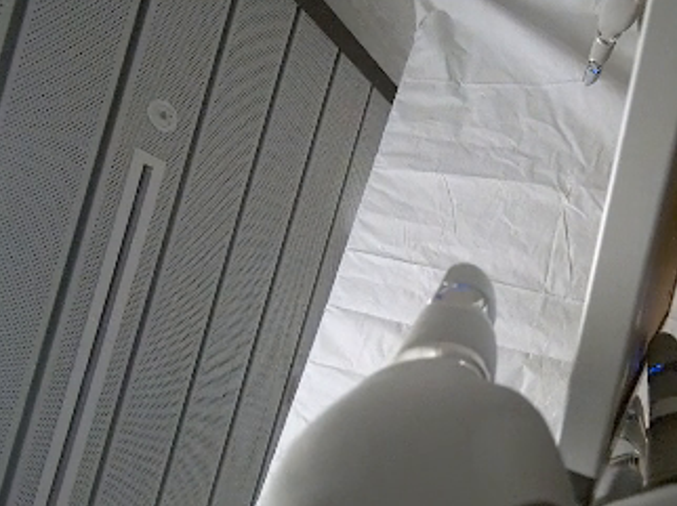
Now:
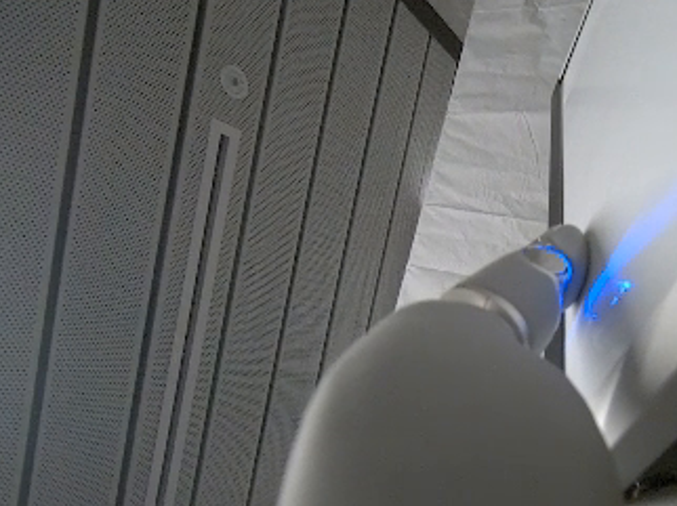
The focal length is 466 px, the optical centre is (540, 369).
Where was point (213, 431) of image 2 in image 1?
[110, 467]
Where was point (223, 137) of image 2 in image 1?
[147, 167]
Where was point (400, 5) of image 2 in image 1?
[342, 57]
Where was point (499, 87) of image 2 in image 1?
[422, 149]
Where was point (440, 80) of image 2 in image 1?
[380, 128]
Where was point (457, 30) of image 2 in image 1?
[395, 86]
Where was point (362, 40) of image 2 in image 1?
[301, 87]
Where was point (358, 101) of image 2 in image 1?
[294, 143]
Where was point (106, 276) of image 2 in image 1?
out of view
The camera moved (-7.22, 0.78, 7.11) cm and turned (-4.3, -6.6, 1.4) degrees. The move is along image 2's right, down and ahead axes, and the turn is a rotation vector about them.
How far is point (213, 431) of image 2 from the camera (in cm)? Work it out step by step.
Match in image 1: (110, 467)
Lens distortion: small, but non-square pixels can throw off triangulation
Depth ≈ 148.4 cm
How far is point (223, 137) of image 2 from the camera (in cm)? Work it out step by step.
Match in image 1: (147, 167)
Lens distortion: small, but non-square pixels can throw off triangulation
Depth ≈ 129.1 cm
